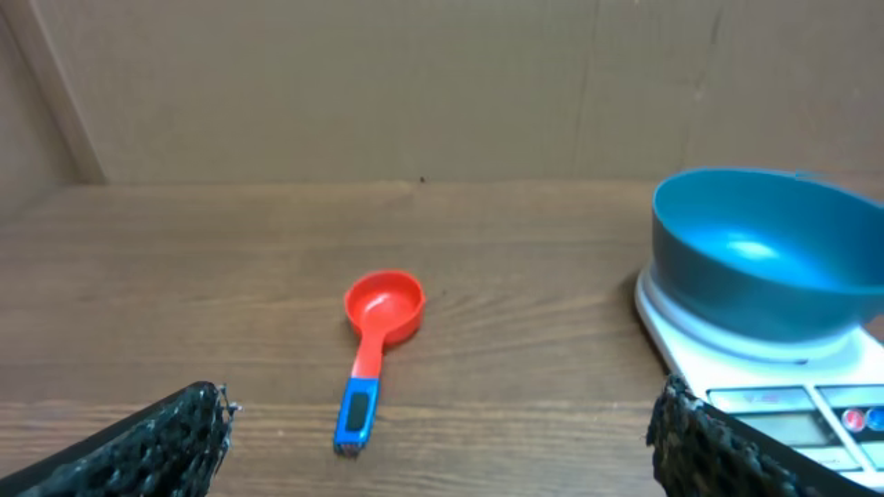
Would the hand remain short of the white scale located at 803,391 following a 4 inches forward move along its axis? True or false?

true

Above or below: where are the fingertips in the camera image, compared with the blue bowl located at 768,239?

below

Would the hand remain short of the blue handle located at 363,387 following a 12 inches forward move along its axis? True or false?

false

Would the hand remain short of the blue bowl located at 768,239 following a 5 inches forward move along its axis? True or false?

true

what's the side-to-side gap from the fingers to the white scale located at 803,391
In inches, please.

right 9.4 inches

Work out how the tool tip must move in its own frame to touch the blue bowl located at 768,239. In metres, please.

right 0.282 metres, then down 0.090 metres, then forward 0.281 metres

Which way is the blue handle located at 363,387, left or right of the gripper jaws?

left

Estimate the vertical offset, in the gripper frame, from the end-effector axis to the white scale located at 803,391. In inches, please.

down 5.5 inches

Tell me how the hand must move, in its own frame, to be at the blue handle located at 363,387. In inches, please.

left 2.2 inches, then down 5.9 inches, then forward 6.5 inches

